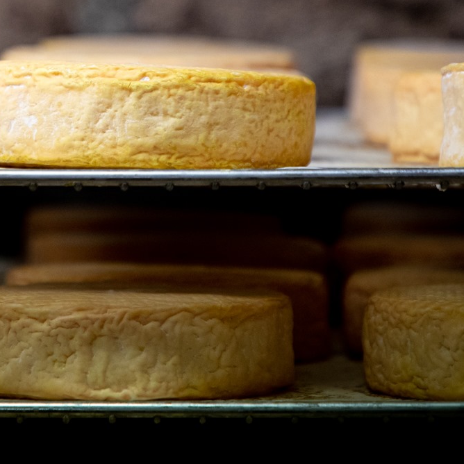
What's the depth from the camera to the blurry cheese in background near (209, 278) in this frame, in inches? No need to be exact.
29 in.

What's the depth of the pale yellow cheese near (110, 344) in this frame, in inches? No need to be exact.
26 in.

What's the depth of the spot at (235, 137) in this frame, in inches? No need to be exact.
26 in.

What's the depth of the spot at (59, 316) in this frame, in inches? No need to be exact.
26 in.

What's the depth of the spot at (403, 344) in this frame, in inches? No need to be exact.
27 in.

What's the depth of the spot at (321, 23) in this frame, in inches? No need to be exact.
38 in.

